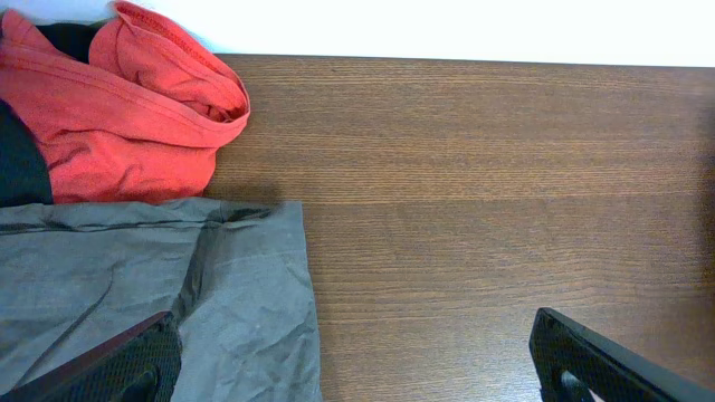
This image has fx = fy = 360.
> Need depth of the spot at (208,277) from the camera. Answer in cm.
26.4 cm.
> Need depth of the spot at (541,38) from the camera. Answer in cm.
34.8 cm.
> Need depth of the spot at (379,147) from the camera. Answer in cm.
34.6 cm.
